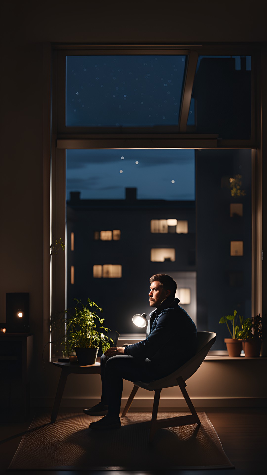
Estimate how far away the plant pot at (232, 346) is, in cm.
419.1
